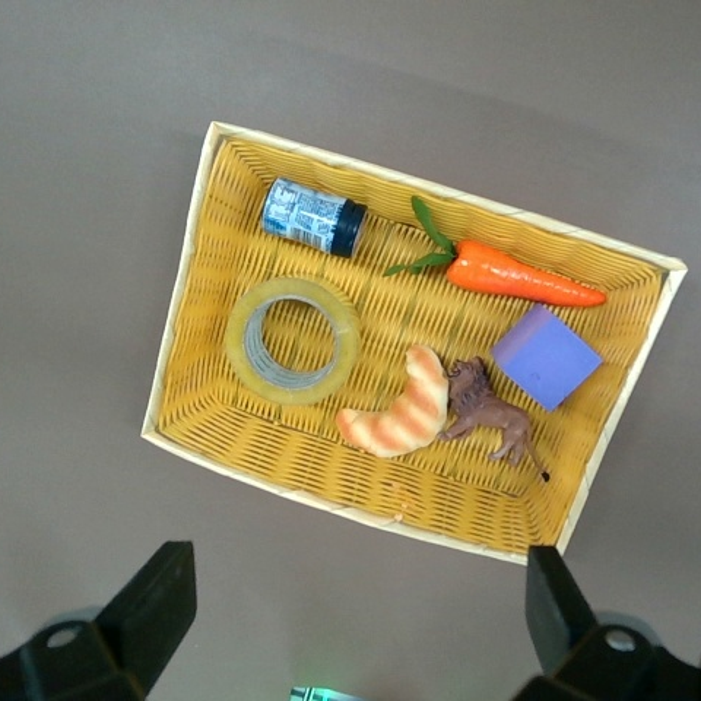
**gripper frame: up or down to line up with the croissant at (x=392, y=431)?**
Down.

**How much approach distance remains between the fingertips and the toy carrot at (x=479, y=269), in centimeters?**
32.2 centimeters.

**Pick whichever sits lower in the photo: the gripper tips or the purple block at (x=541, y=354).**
The gripper tips.

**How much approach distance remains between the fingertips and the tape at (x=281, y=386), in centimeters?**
33.0 centimeters.

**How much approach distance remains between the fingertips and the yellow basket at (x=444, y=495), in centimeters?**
36.0 centimeters.

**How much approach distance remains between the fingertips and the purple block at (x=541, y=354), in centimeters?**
30.1 centimeters.

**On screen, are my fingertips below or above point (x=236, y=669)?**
Above.

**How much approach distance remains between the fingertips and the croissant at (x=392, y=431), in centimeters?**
34.2 centimeters.

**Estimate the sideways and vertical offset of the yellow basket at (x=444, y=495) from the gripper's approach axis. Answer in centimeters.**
5.3 centimeters right / 11.8 centimeters down.

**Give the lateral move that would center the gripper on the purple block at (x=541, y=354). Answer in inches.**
4.9 inches right.

